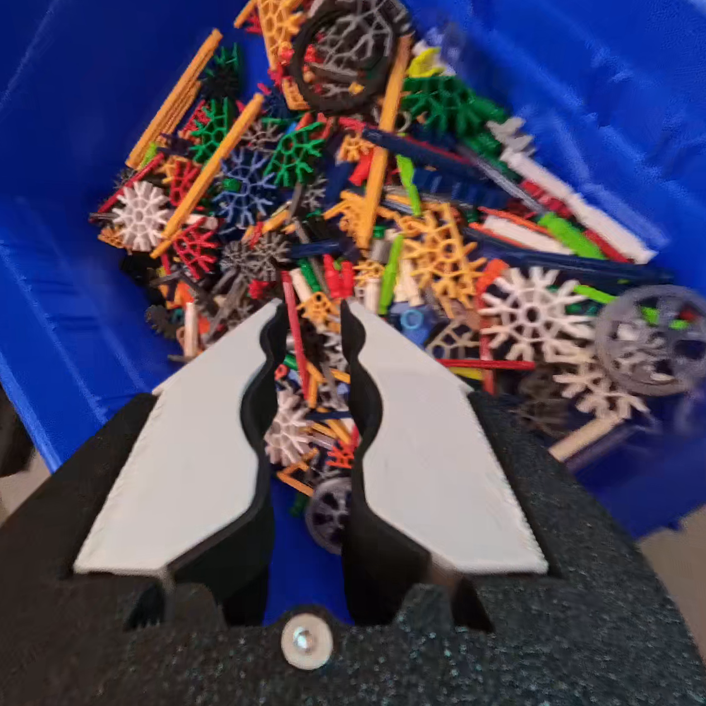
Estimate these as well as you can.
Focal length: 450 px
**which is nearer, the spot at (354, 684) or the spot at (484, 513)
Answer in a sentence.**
Weighing the spot at (354, 684) against the spot at (484, 513) for camera distance, the nearer is the spot at (354, 684).

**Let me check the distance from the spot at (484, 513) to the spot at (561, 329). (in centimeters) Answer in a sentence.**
The segment joining the spot at (484, 513) and the spot at (561, 329) has a length of 12.2 cm.

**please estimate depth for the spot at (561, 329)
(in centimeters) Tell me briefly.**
The depth of the spot at (561, 329) is 17.5 cm.

